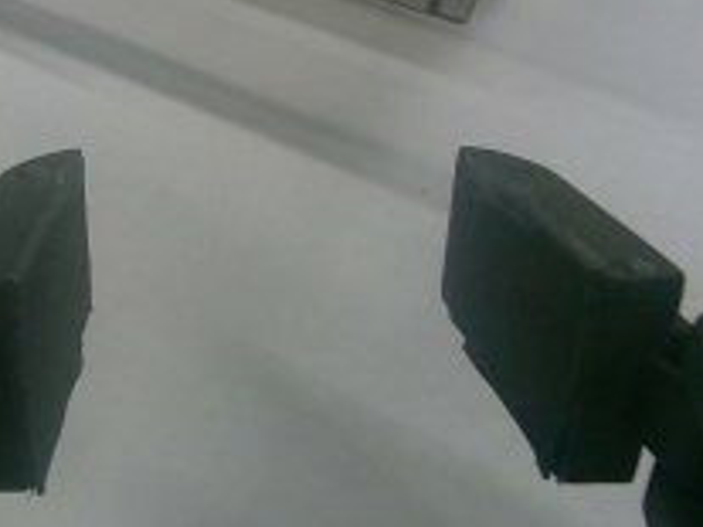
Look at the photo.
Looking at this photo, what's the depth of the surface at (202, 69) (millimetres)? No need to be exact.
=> 180
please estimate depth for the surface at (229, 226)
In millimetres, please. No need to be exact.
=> 158
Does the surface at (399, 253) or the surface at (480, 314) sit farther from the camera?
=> surface at (399, 253)
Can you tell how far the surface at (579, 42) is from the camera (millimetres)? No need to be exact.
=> 202
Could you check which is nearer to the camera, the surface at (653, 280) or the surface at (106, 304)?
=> surface at (653, 280)
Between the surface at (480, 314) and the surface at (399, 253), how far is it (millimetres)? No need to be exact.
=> 65
